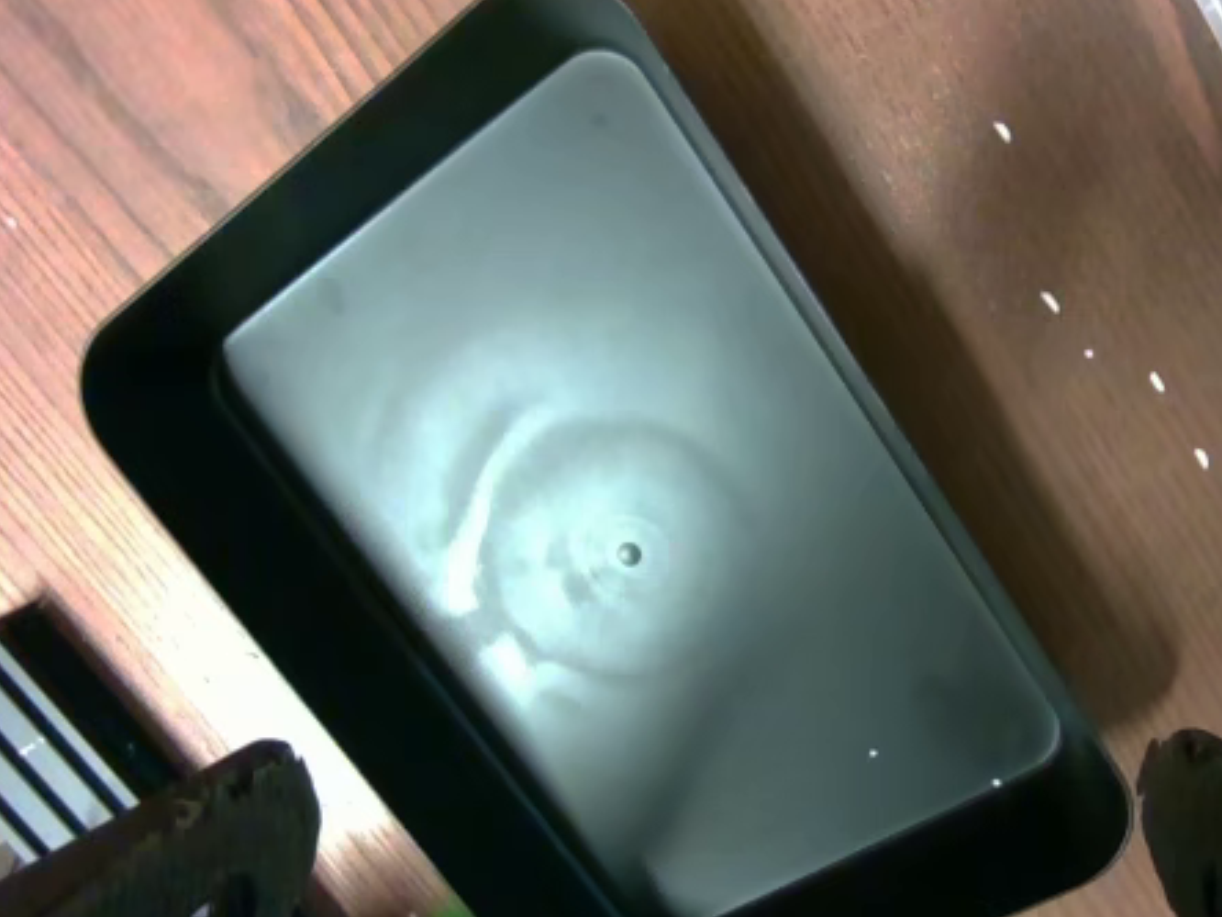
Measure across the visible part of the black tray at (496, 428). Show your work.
True span ≈ 18.6 cm
Edge pixels: (332, 729), (869, 384)
Span in the image = √((869 − 332)² + (729 − 384)²) = 638 px
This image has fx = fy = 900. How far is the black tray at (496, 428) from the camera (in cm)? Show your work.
Depth = focal length × true span / span in the image = 900 × 18.6 / 638 = 26.2 cm
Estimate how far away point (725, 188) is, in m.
0.241
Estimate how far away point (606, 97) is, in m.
0.241
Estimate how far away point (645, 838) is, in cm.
30.1
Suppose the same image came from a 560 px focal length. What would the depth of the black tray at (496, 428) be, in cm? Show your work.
Depth = focal length × true span / span in the image = 560 × 18.6 / 638 = 16.3 cm
